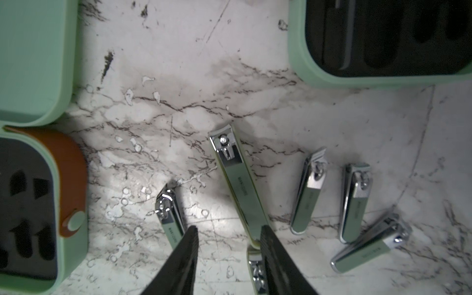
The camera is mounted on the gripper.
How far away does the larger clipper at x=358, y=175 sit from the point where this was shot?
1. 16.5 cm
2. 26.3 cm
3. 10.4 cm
3
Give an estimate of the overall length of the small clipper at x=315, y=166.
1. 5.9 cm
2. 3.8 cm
1
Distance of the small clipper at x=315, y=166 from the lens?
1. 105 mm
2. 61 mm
1
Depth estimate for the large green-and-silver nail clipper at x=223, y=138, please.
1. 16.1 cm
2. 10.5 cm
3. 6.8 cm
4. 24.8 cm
2
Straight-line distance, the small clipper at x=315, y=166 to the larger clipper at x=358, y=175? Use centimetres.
2.7 cm
